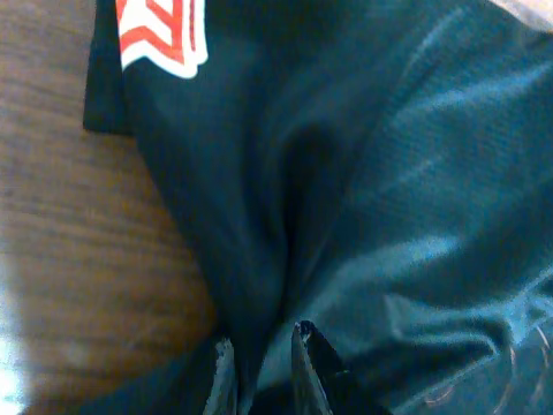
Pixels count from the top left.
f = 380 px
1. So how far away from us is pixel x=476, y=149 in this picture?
125mm
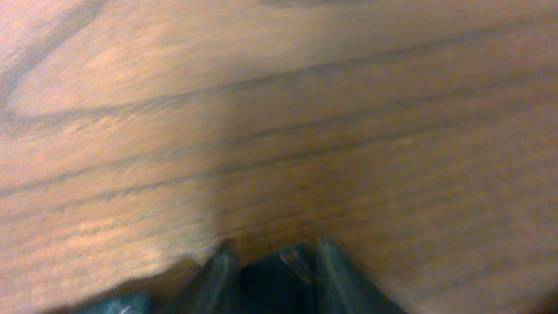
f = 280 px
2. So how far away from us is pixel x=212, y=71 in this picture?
105mm
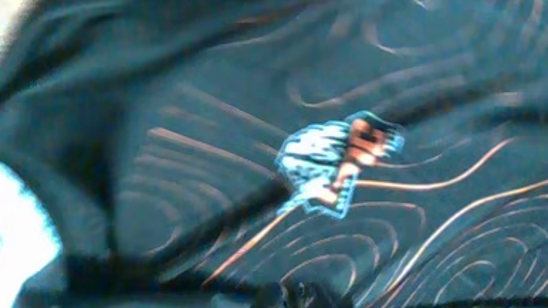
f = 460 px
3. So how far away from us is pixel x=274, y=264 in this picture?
255mm
